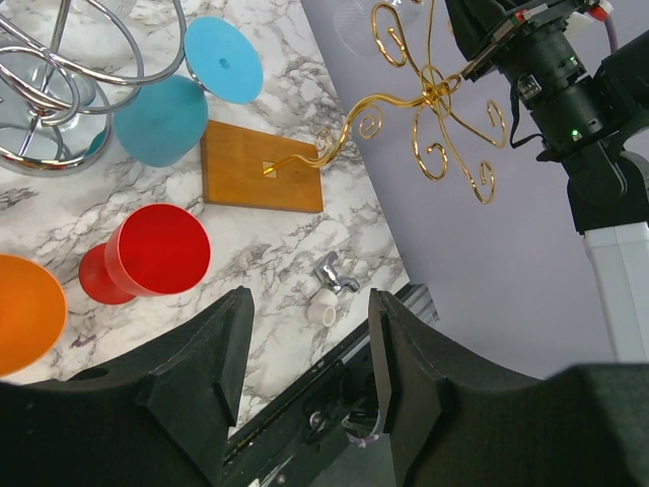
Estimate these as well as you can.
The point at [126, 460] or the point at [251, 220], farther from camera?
The point at [251, 220].
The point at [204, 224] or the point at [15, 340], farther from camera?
The point at [204, 224].
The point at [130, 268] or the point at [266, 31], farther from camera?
The point at [266, 31].
